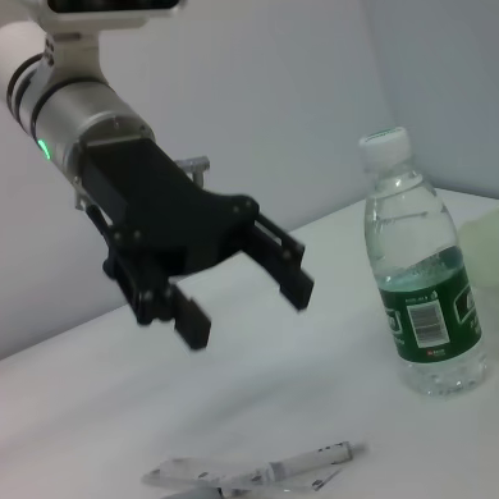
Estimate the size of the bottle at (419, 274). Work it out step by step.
True span ≈ 18.0 cm
Edges: (383, 132), (450, 393)
Apparent span = √((450 - 383)² + (393 - 132)²) = 269 px
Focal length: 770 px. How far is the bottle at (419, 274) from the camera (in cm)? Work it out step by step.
Distance = focal length · true span / apparent span = 770 · 18.0 / 269 = 51.5 cm
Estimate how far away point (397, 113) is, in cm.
101.3
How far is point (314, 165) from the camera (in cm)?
98.7
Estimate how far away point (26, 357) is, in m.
0.827
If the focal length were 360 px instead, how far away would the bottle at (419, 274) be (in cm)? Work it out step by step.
Distance = focal length · true span / apparent span = 360 · 18.0 / 269 = 24.1 cm
